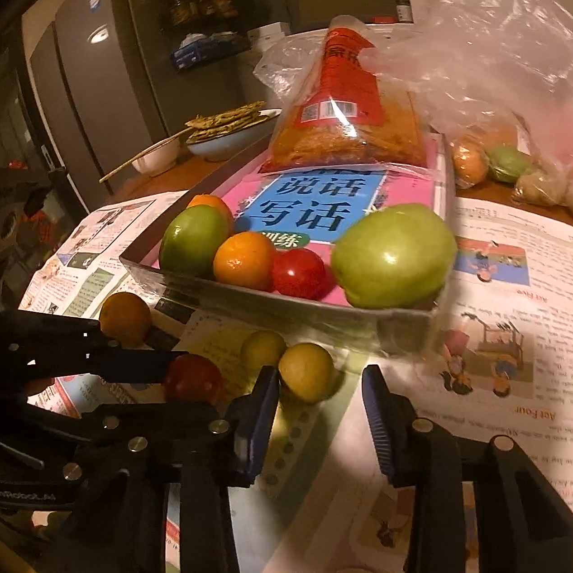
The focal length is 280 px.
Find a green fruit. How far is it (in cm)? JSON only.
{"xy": [393, 259], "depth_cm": 9.1}
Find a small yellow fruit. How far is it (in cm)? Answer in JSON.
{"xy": [306, 365], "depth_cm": 11.5}
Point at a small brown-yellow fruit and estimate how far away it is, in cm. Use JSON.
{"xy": [125, 318], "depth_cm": 14.7}
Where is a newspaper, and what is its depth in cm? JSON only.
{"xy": [522, 316], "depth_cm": 13.3}
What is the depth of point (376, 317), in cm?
10.5
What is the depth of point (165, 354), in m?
0.127
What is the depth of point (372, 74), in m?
0.229
